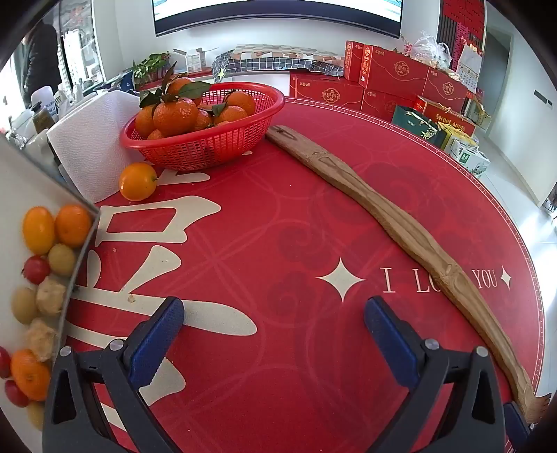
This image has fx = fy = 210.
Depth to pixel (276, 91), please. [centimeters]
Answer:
The depth of pixel (276, 91) is 18.7 cm.
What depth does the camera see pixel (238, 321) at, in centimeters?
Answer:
The estimated depth of pixel (238, 321) from the camera is 10.8 cm.
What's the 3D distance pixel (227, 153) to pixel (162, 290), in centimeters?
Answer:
The straight-line distance between pixel (227, 153) and pixel (162, 290) is 12.0 cm.
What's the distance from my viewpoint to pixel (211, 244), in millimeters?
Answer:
Measured from the camera, pixel (211, 244) is 138 mm away.
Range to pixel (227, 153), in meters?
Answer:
Relative to the camera, pixel (227, 153) sits at a depth of 0.169 m.
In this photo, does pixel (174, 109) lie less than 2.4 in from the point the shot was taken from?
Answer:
no
